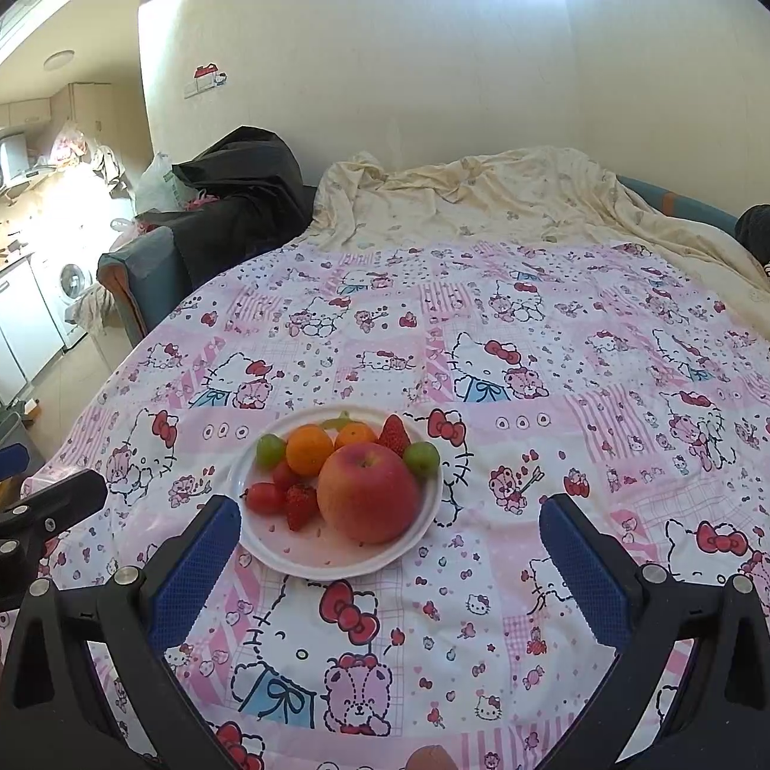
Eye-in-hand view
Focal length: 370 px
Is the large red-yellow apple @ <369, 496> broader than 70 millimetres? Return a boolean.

true

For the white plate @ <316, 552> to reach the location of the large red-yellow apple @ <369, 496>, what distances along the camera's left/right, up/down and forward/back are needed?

47 millimetres to the right, 59 millimetres up, 23 millimetres back

